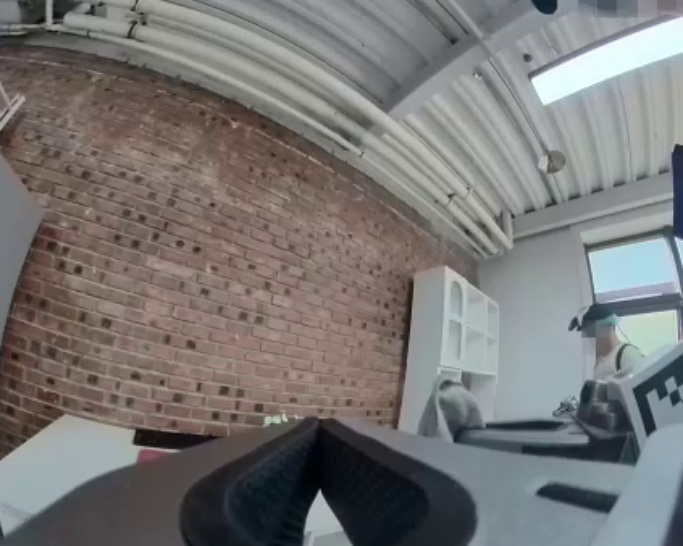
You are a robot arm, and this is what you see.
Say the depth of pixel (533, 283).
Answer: 2.19 m
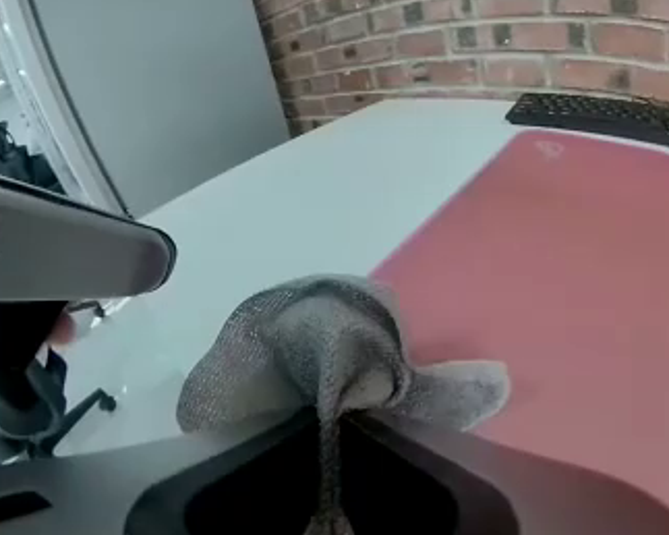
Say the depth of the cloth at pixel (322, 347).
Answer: 0.11 m
